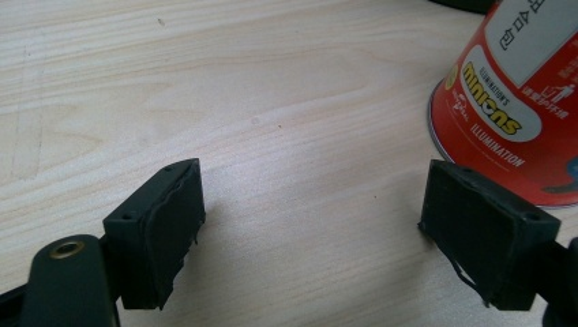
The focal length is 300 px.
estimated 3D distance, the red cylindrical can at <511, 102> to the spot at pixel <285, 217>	79 mm.
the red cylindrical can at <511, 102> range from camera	85 mm.
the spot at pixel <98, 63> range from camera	143 mm.
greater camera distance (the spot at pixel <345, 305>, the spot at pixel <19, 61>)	The spot at pixel <19, 61>.
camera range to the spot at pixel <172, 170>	82 mm.
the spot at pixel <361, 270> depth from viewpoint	99 mm.
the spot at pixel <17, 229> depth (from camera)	104 mm.
